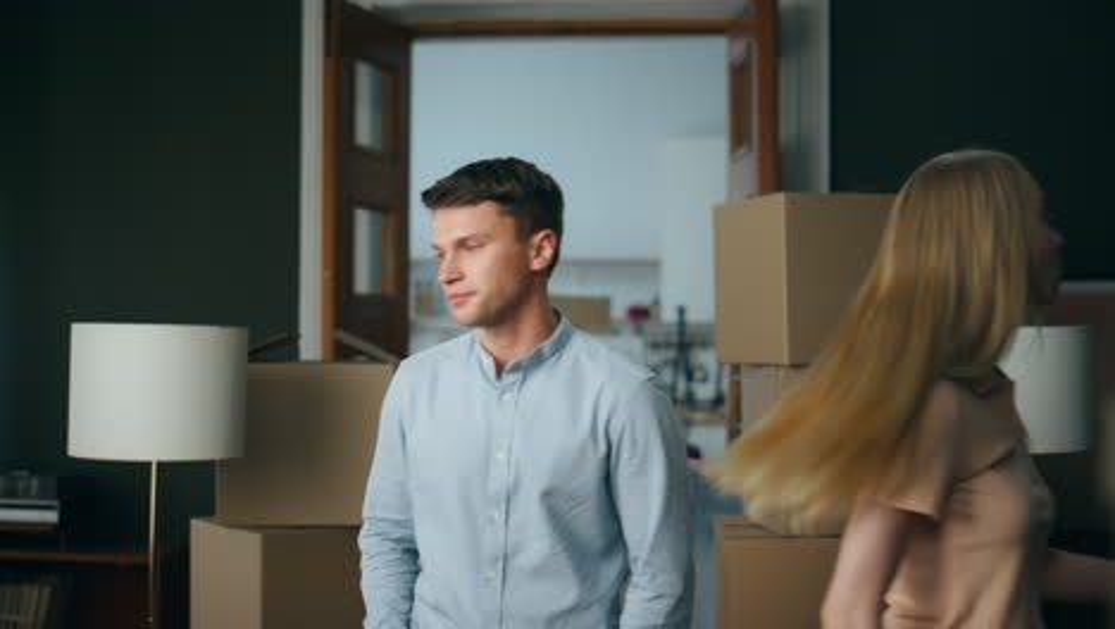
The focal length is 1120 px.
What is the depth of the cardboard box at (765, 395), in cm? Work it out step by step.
Opposite edges: (746, 365), (746, 430)
Actual span ≈ 16.2 cm
Span in the image = 430 − 365 = 65 px
Distance from the camera = focal length × actual span / span in the image = 1120 × 16.2 / 65 = 279.1 cm
